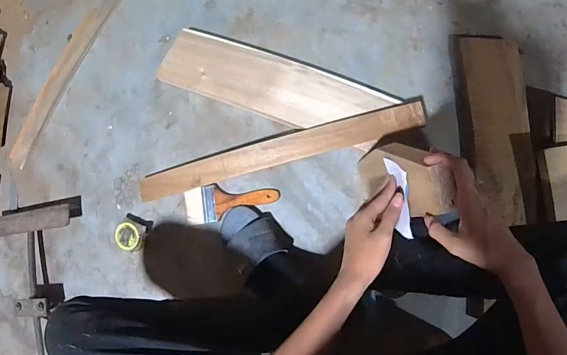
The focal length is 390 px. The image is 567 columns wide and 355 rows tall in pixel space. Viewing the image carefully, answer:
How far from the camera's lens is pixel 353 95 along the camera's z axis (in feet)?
2.411

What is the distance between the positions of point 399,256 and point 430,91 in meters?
0.361

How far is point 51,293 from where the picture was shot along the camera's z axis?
738mm

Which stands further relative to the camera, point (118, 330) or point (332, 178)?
point (332, 178)

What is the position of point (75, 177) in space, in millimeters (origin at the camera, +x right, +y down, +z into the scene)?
(-474, -5, 798)

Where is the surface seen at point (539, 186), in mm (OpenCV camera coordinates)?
(515, 14, 667)

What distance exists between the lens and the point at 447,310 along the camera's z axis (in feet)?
2.257

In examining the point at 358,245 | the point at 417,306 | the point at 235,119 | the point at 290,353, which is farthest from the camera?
the point at 235,119

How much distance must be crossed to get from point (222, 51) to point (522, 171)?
2.162 ft

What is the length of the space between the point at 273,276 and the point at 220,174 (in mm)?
217

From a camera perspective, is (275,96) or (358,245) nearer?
(358,245)

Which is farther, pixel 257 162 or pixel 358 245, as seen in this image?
pixel 257 162

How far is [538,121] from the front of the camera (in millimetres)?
689

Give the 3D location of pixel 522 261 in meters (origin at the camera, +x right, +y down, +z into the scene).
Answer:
(0.260, 0.090, 0.363)

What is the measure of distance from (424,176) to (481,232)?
99mm

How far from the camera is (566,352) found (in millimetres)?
307

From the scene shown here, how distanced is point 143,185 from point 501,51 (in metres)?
0.817

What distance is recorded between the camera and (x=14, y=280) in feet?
2.620

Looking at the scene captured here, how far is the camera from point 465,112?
2.395 ft

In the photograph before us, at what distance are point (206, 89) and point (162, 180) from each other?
0.199 meters

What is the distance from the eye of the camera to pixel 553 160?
2.047ft

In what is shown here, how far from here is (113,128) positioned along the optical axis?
798mm

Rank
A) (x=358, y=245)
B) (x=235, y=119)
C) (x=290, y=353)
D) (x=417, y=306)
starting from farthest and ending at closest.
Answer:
1. (x=235, y=119)
2. (x=417, y=306)
3. (x=358, y=245)
4. (x=290, y=353)
